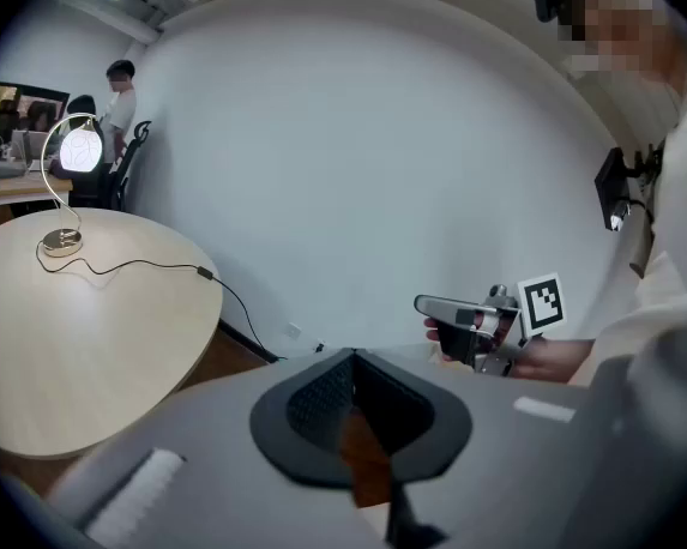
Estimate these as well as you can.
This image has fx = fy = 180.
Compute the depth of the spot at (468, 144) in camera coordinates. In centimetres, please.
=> 61.7 centimetres
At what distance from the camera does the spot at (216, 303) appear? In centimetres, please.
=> 49.5 centimetres
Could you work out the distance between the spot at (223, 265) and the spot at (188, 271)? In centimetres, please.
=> 56.0 centimetres
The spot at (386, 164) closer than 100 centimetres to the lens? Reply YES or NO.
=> YES
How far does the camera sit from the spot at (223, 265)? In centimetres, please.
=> 102.3 centimetres
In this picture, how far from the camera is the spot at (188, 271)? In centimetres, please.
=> 51.3 centimetres
